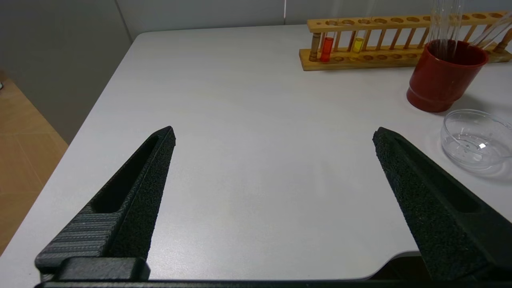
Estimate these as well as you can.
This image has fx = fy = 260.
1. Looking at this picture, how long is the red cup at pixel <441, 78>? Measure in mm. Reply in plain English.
From one end to the other, the red cup at pixel <441, 78> is roughly 115 millimeters.
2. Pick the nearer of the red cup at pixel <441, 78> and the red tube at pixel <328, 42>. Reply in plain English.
Between the red cup at pixel <441, 78> and the red tube at pixel <328, 42>, the one that comes first in depth is the red cup.
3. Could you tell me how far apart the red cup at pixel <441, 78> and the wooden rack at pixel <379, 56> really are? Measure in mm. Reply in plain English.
Going straight from the red cup at pixel <441, 78> to the wooden rack at pixel <379, 56> covers 157 millimeters.
